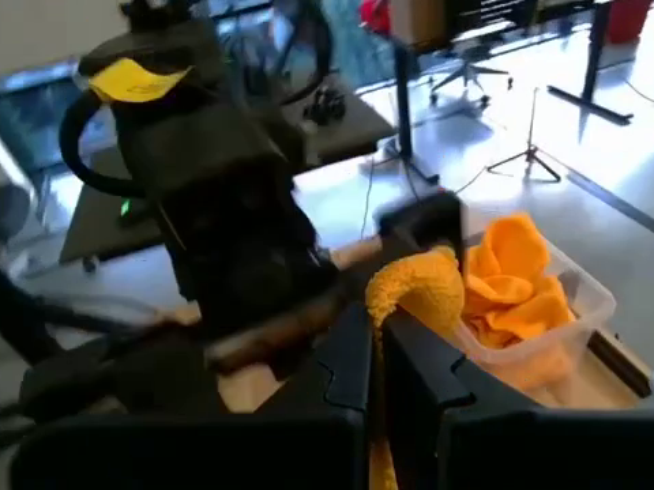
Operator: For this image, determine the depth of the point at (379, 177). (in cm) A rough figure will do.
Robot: 284 cm.
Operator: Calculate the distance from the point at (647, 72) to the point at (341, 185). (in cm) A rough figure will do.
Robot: 253 cm.
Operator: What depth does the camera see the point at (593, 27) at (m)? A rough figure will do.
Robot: 2.94 m.
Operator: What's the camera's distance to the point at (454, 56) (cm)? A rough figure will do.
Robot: 368 cm.
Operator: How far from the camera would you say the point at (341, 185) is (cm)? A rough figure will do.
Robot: 285 cm.
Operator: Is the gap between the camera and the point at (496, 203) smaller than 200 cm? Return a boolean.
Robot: False
